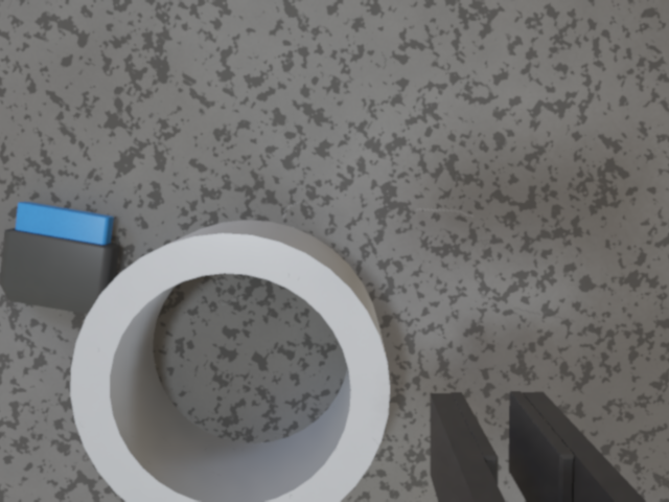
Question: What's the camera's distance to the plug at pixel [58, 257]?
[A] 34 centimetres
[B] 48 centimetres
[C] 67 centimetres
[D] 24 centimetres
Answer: D

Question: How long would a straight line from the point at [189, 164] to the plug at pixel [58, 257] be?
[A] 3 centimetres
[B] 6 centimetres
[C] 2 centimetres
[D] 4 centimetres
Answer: B

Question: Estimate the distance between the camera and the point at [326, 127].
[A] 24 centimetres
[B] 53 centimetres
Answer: A

